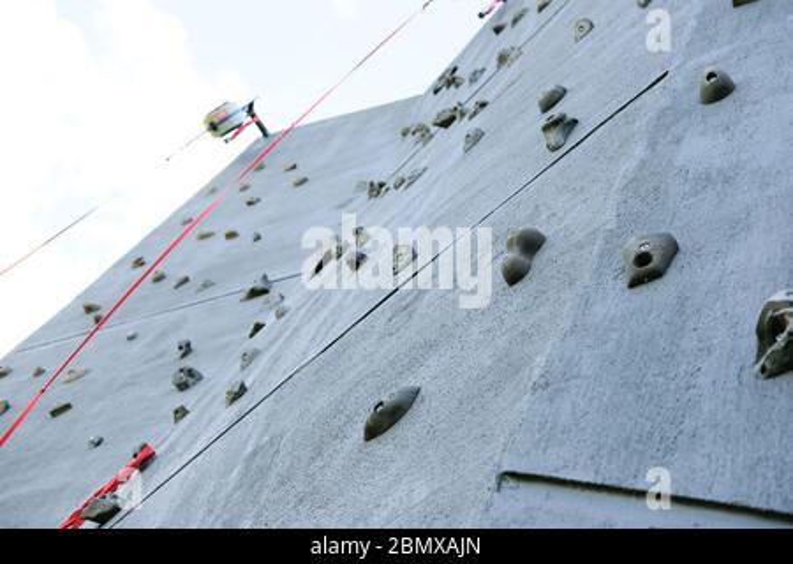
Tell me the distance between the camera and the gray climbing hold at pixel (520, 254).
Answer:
~2.94 metres
